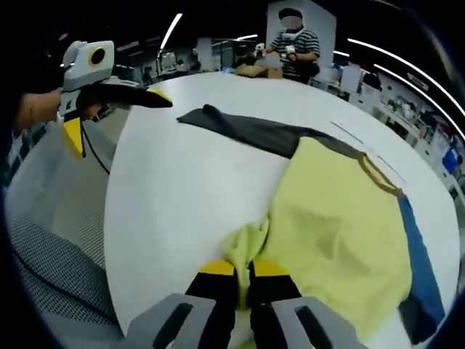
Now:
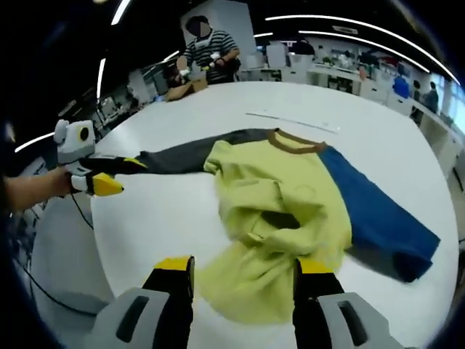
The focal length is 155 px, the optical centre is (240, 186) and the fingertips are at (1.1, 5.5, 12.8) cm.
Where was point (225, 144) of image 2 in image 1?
[316, 143]
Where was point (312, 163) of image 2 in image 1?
[392, 204]
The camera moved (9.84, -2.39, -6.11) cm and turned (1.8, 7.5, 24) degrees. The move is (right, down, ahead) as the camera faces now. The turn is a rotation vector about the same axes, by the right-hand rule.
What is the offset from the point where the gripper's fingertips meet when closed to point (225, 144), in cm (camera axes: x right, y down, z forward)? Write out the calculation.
In image 1: (316, 143)
Lens distortion: too large to triangulate
Depth ≈ 30.5 cm
Right of the camera ≈ -3.0 cm
Down from the camera ≈ -8.6 cm
Offset = (right, down, depth) − fingertips = (-3.0, -8.6, 30.5) − (1.1, 5.5, 12.8) = (-4.1, -14.1, 17.7) cm
Would the fingertips close on that exact spot? no
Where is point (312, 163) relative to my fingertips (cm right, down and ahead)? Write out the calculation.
In image 1: (392, 204)
Lens distortion: too large to triangulate
Depth ≈ 25.3 cm
Right of the camera ≈ 13.0 cm
Down from the camera ≈ -4.0 cm
Offset = (right, down, depth) − fingertips = (13.0, -4.0, 25.3) − (1.1, 5.5, 12.8) = (11.9, -9.5, 12.5) cm
Would the fingertips close on that exact spot? no
